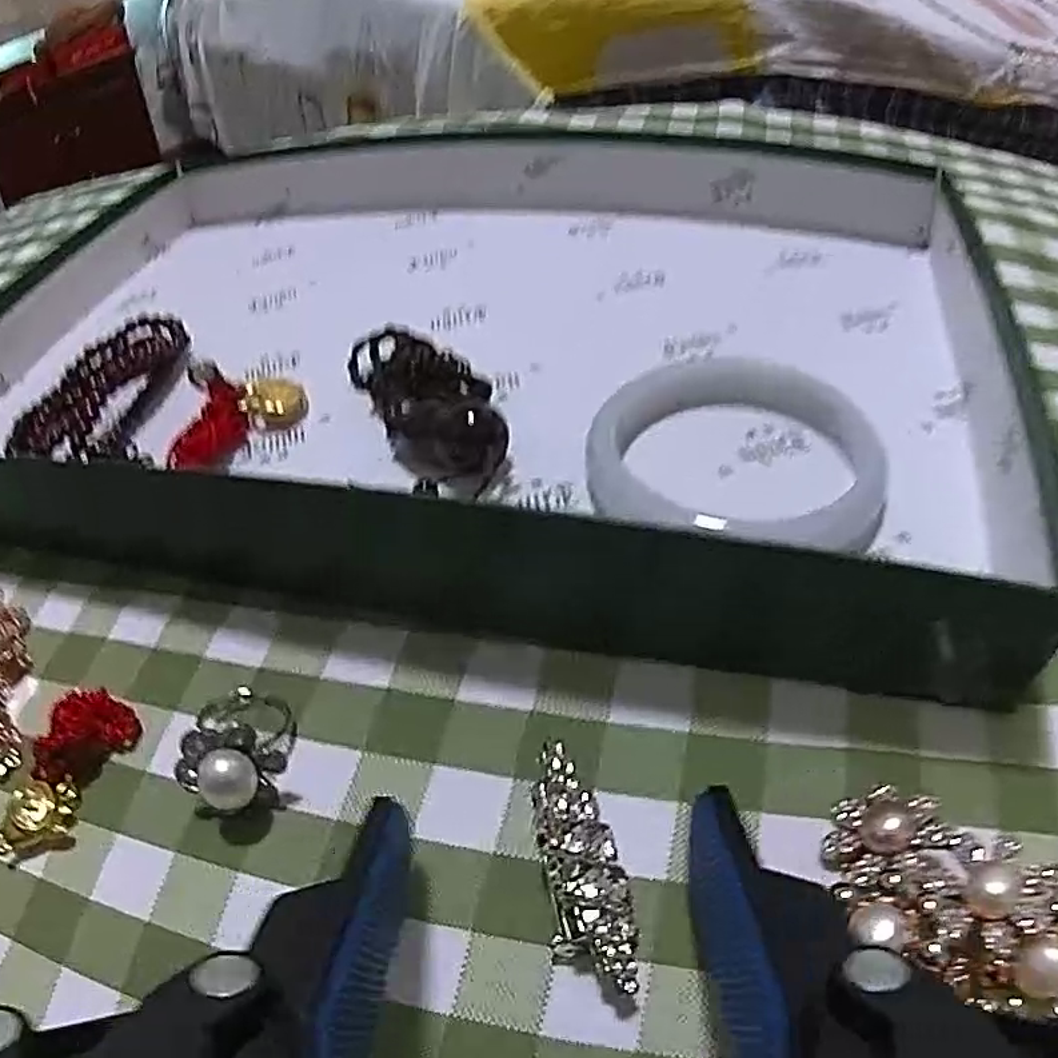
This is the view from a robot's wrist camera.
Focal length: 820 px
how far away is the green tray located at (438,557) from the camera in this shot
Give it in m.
Approximately 0.147 m

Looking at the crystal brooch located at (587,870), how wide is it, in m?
Approximately 0.013 m

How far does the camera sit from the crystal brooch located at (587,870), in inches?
Approximately 4.9 in

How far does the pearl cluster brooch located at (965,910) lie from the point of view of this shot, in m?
Approximately 0.105 m

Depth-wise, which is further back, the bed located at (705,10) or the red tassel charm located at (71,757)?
The bed

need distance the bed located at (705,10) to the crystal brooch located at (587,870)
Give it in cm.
Approximately 58.7 cm

